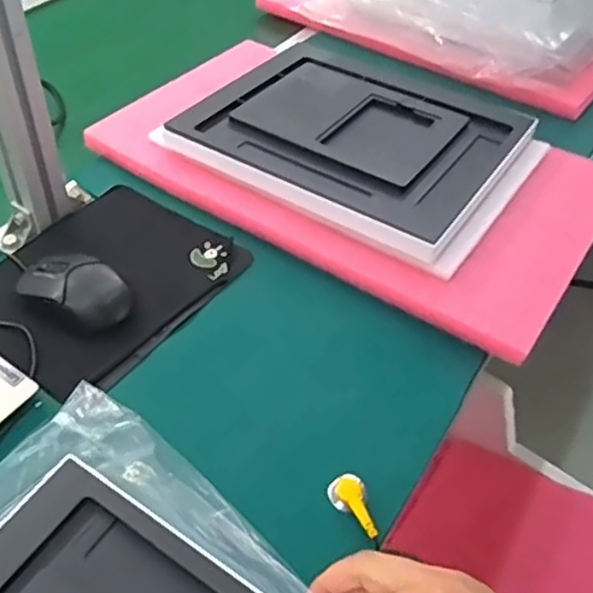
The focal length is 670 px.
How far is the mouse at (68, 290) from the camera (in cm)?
55.6
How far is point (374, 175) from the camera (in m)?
0.673
